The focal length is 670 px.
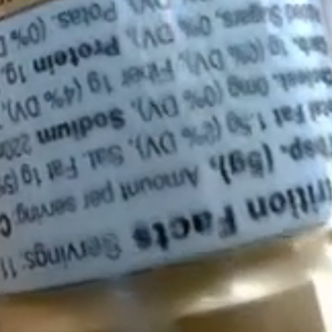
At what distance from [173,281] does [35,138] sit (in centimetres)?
2.2

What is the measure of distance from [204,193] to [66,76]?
0.064 feet

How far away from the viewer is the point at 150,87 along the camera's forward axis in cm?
7.2

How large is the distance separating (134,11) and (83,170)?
0.02 m

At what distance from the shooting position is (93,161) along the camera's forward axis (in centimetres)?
7.2

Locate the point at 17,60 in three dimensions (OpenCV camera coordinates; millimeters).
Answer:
(-17, -12, 74)

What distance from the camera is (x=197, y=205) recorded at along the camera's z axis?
0.234ft

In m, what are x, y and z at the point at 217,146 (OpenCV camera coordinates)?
(0.005, -0.002, 0.073)

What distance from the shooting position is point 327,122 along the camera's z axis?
0.08 metres

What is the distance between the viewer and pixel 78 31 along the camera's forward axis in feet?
0.24

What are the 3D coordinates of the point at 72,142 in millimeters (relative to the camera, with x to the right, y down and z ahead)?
(-10, -2, 73)

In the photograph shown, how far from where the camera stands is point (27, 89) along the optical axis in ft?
0.24

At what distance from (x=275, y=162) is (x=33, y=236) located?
0.093ft

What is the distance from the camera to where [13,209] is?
7.5 cm

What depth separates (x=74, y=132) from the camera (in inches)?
2.86

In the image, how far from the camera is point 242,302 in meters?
0.07
